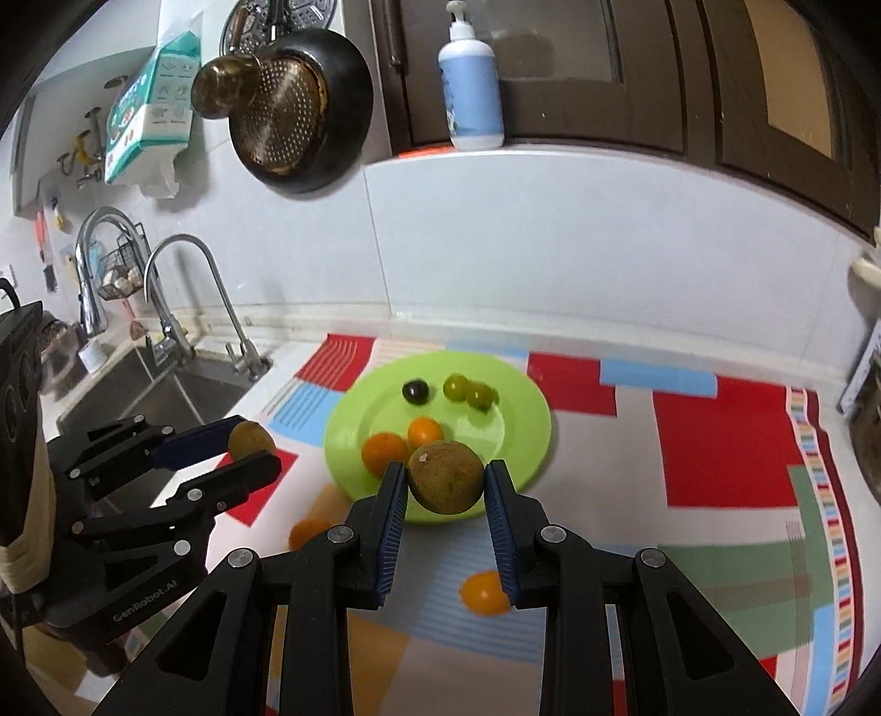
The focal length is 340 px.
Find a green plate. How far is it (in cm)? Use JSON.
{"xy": [512, 433], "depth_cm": 30.8}
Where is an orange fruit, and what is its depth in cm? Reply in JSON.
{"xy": [380, 448], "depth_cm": 27.5}
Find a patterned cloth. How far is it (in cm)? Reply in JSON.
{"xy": [708, 468], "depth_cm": 24.6}
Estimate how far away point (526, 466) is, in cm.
26.8
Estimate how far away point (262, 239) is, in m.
0.432
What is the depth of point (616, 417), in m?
0.318
